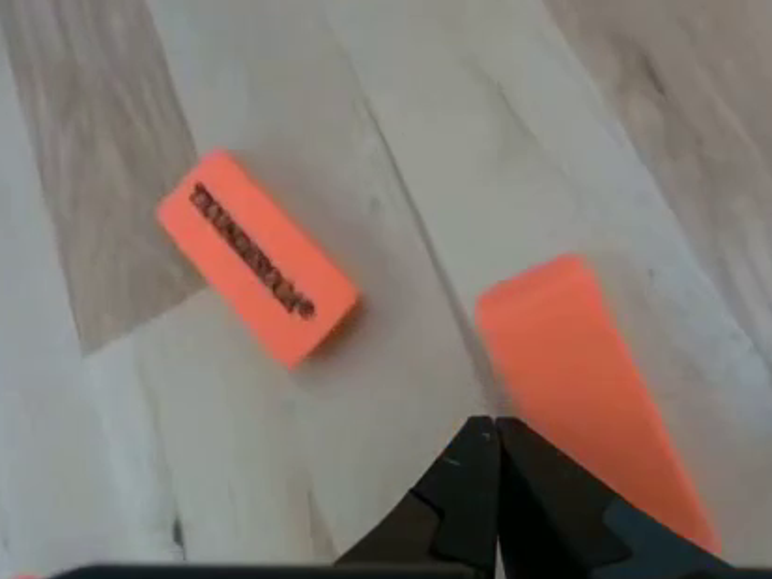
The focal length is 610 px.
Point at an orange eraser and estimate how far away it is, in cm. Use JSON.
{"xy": [270, 269], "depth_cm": 12.3}
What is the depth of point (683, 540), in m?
0.06
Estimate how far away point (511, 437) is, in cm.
9.6
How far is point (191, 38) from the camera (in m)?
0.16
